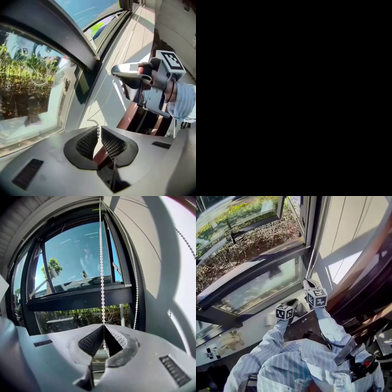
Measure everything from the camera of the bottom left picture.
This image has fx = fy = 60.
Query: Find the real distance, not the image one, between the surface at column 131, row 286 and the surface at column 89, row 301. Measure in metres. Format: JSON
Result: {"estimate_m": 0.207}
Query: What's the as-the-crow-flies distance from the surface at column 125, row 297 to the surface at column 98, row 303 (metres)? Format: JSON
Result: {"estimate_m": 0.125}
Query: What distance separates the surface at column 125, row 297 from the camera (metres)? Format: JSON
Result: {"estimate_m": 0.243}
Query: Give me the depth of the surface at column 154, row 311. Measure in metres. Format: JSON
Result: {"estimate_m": 0.141}
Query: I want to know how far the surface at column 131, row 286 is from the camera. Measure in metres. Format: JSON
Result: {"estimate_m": 0.230}
